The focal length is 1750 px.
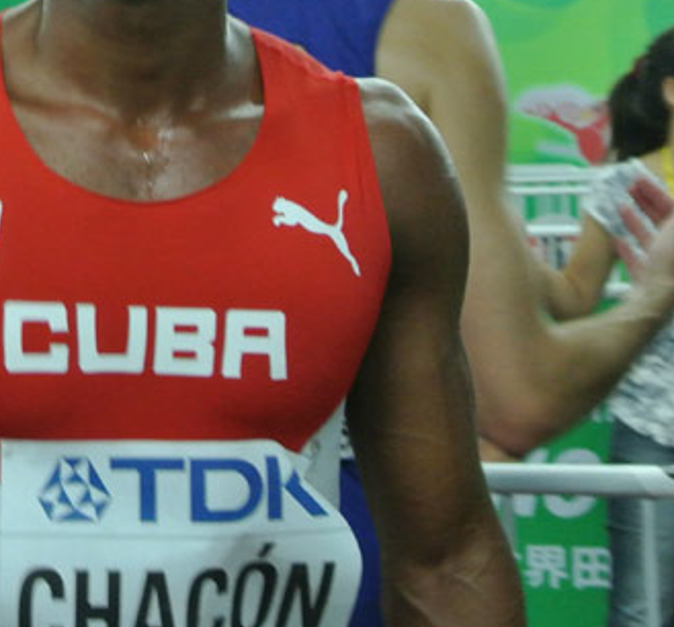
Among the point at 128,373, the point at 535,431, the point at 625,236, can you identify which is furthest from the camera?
the point at 625,236

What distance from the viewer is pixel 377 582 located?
1887 mm

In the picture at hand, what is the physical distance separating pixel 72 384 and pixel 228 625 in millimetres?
245

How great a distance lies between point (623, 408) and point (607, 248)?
375 millimetres

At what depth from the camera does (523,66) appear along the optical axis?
1786 centimetres

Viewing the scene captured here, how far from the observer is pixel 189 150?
149 centimetres

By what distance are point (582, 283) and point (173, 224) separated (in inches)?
101

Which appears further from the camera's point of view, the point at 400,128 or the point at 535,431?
the point at 535,431

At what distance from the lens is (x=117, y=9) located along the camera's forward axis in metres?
1.50

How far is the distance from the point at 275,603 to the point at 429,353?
10.0 inches

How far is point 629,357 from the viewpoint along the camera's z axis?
2011 mm

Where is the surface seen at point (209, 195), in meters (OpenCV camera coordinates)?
(-0.10, -0.10, 1.44)

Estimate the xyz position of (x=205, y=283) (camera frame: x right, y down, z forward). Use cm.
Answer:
(-11, -2, 141)

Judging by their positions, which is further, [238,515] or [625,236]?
[625,236]

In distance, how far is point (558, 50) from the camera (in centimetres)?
1771

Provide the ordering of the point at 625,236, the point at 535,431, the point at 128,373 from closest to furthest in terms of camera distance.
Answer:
1. the point at 128,373
2. the point at 535,431
3. the point at 625,236

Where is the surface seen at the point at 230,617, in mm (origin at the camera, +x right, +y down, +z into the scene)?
(-88, 250, 1460)

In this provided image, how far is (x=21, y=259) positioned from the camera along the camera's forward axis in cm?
138

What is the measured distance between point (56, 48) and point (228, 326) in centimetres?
31

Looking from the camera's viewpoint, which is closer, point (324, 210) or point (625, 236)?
point (324, 210)

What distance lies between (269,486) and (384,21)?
26.0 inches

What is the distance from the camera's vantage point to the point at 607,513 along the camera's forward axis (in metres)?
3.58

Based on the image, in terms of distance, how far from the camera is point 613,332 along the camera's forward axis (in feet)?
6.63
